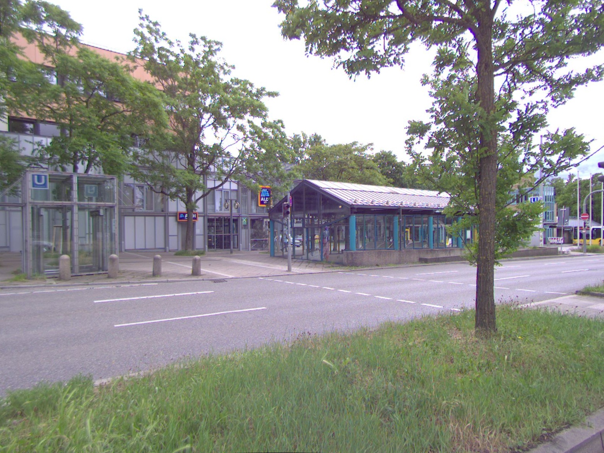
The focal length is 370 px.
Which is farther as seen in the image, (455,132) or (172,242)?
(172,242)

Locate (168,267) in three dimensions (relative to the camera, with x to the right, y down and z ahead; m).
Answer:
(-5.53, 1.64, 15.14)

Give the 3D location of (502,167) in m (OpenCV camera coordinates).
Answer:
(2.54, -0.71, 4.88)

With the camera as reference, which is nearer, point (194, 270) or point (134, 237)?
point (194, 270)

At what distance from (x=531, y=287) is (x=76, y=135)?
1660 cm

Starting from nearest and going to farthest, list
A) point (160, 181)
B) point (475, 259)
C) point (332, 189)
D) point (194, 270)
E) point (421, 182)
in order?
point (475, 259), point (421, 182), point (194, 270), point (332, 189), point (160, 181)

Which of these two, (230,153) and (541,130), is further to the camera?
(230,153)

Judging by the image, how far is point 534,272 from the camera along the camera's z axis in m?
14.6

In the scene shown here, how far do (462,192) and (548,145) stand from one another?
48.0 inches

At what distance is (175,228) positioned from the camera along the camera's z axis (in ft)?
96.6

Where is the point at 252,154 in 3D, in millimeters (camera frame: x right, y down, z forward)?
(-3235, -4482, 24011)

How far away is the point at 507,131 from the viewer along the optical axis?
4.61 meters

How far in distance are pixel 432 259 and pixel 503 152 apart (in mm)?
18361

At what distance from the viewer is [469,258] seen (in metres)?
4.73

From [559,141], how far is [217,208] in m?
29.3

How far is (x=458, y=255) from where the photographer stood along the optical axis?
4.78 m

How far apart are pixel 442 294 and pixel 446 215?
5002mm

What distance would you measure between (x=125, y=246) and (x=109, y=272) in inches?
626

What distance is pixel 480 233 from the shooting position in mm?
4442

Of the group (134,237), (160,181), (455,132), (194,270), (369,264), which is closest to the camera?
(455,132)

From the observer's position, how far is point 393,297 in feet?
28.8

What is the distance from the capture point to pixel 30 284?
10793 mm

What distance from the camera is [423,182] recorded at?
499 centimetres
